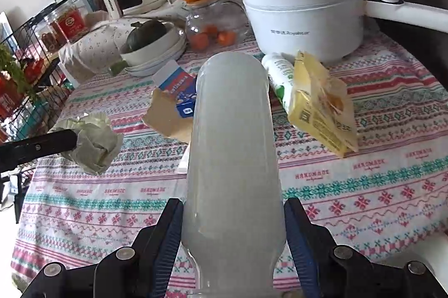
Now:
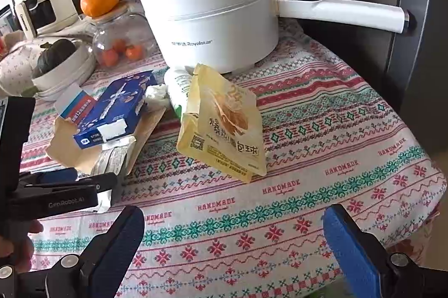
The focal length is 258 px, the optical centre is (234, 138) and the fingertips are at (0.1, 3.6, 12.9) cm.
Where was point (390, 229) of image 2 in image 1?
out of view
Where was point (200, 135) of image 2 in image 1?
[307, 110]
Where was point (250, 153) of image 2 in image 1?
[346, 131]
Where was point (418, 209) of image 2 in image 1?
out of view
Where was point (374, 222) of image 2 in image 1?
[444, 200]
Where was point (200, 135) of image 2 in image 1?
[308, 110]
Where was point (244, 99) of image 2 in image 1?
[339, 85]
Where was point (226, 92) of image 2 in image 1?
[325, 78]
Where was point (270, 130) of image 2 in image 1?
[359, 115]
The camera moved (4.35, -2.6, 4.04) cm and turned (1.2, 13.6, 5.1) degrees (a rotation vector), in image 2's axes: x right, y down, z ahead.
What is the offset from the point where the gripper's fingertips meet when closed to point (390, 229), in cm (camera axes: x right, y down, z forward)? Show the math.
Match in image 1: out of view, so can't triangulate
Depth by eye ≈ 20.1 cm
Right of the camera ≈ 14.8 cm
Down from the camera ≈ 8.6 cm
Offset = (right, down, depth) − fingertips = (14.8, 8.6, 20.1) − (0.1, 3.6, 12.9) = (14.7, 5.0, 7.2) cm
Is that point where the fingertips would close? no
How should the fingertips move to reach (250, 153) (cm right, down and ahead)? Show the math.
Match in image 1: (346, 131)
Lens distortion: too large to triangulate
Depth by eye ≈ 26.5 cm
Right of the camera = (x − centre x) × depth / focal length = (250 − 234) × 26.5 / 258 = 1.6 cm
Down from the camera = (y − centre y) × depth / focal length = (153 − 138) × 26.5 / 258 = 1.5 cm
Offset = (right, down, depth) − fingertips = (1.6, 1.5, 26.5) − (0.1, 3.6, 12.9) = (1.5, -2.1, 13.6) cm
Is that point where the fingertips would close? no
